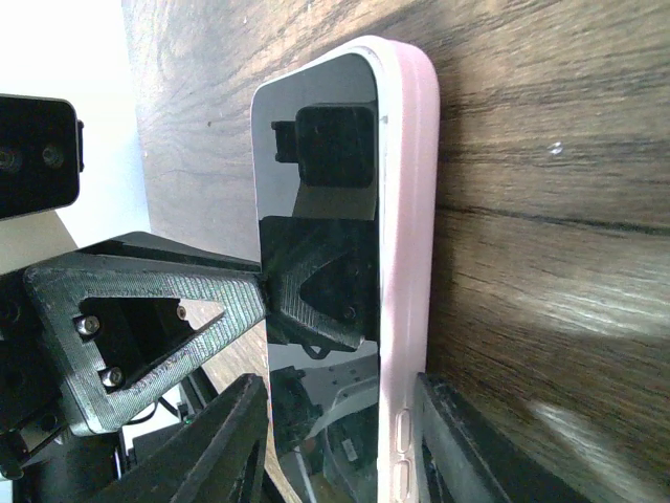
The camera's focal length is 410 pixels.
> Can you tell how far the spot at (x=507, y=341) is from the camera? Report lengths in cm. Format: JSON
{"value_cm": 8.5}
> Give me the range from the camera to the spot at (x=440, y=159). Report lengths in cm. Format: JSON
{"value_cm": 9.4}
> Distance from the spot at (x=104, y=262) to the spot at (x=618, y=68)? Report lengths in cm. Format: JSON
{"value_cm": 14.9}
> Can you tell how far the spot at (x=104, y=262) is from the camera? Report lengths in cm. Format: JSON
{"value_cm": 14.0}
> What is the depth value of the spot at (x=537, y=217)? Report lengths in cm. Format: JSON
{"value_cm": 7.5}
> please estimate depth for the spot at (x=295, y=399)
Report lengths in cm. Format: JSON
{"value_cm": 14.0}
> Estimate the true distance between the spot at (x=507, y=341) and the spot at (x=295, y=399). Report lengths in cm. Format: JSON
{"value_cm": 8.0}
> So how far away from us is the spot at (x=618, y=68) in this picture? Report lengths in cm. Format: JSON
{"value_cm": 6.1}
